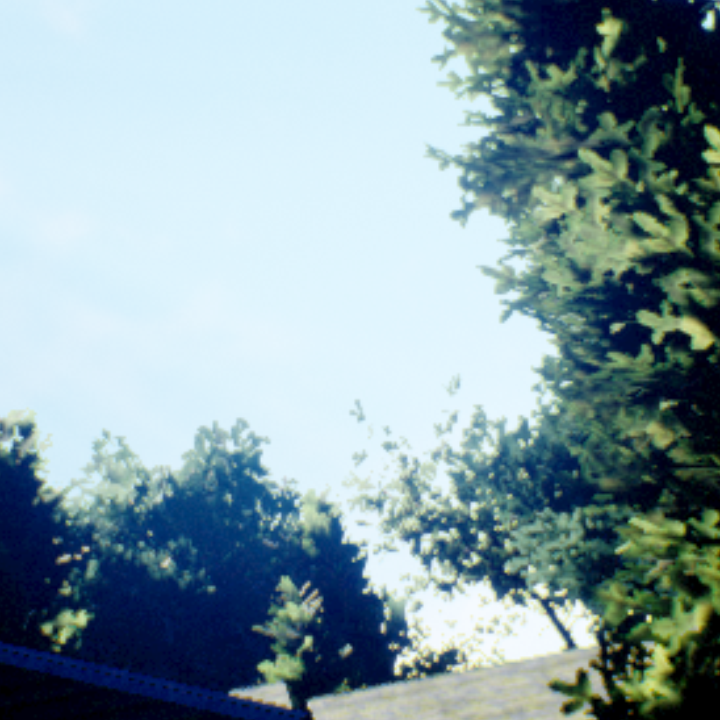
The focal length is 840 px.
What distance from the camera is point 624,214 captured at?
839 cm

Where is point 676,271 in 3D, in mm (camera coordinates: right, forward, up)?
(2798, 7674, 803)

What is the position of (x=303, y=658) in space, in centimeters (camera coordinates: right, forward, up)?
(-291, 4211, -1454)

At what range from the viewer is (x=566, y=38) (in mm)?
10558

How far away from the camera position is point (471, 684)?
21.1 m

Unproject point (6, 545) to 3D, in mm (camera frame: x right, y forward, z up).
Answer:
(-16562, 38743, -8582)

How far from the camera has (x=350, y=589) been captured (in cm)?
5937

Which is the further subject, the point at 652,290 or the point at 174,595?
the point at 174,595

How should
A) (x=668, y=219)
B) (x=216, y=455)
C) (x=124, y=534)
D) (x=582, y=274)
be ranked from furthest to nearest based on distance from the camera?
(x=216, y=455)
(x=124, y=534)
(x=582, y=274)
(x=668, y=219)

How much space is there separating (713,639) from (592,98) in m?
5.63

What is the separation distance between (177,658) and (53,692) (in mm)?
45329

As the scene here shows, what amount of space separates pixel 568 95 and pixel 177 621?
51.2m

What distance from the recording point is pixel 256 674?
207ft

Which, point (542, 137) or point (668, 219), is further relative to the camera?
point (542, 137)

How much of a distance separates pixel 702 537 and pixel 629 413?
2336 mm

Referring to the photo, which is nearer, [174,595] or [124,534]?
[174,595]

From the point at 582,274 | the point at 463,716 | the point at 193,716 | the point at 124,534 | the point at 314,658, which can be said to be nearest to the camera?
the point at 582,274

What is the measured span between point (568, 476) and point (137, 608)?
4803cm

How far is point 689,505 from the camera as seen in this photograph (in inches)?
330

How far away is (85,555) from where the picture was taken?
62.0 meters

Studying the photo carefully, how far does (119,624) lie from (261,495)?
843 inches

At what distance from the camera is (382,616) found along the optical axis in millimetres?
71123

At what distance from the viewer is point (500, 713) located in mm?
17939
